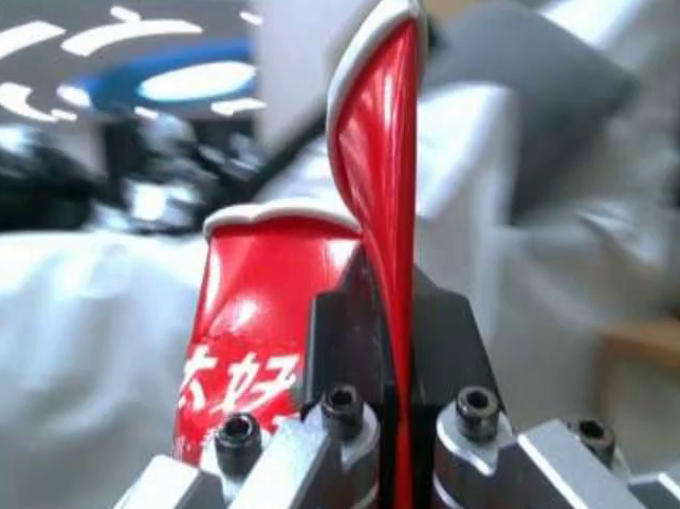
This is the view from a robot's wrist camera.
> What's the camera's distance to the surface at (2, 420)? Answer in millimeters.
It's about 374 millimeters away.
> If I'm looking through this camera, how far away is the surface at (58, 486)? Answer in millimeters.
The camera is 382 millimeters from the surface at (58, 486).
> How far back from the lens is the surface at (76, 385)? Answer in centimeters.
It's roughly 39.1 centimeters from the lens.
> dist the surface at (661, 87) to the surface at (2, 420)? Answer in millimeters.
Around 711 millimeters.
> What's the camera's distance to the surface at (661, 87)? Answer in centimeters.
It's 60.4 centimeters away.
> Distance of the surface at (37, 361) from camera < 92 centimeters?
yes
